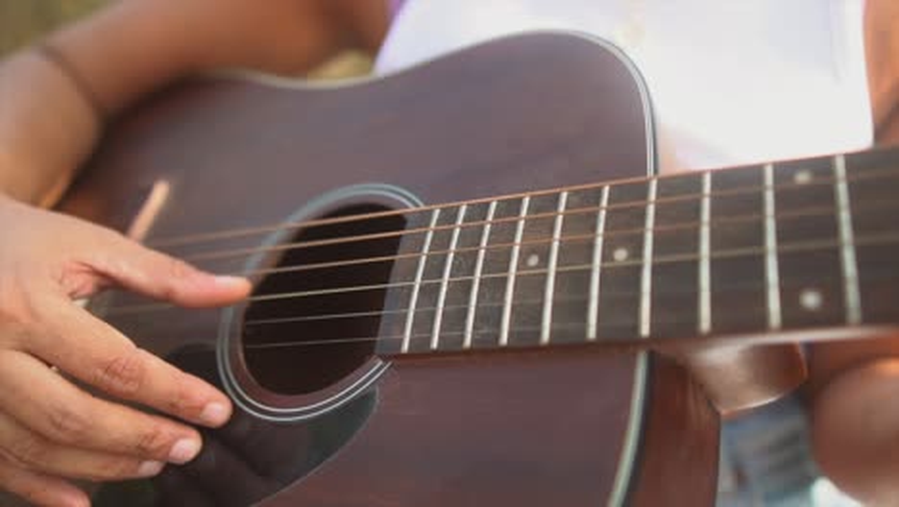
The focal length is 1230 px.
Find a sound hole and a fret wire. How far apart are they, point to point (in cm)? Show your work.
Sound hole: at (321, 304), depth ≈ 52.8 cm
Fret wire: at (848, 244), depth ≈ 36.6 cm
Offset in the image plane ≈ 17.5 cm
Depth offset = 52.8 − 36.6 = 16.2 cm
Total distance = √(offset in the image plane² + depth offset²) = √(17.5² + 16.2²) = 23.8 cm
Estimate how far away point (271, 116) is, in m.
0.595
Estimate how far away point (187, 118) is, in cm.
63.2
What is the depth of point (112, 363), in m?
0.474
